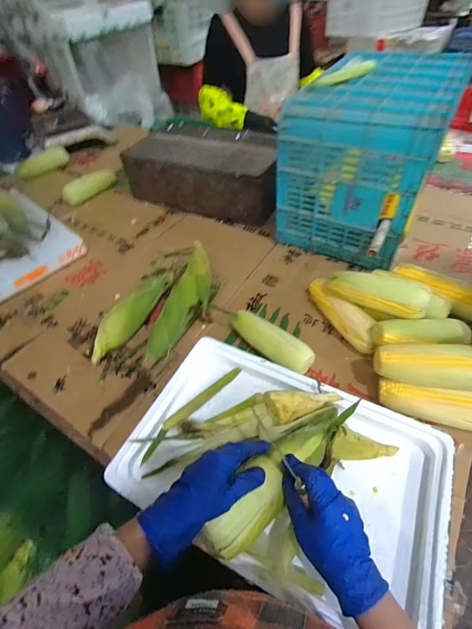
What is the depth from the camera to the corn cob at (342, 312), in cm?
66.1
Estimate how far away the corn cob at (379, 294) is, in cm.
59.8
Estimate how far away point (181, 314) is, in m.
0.67
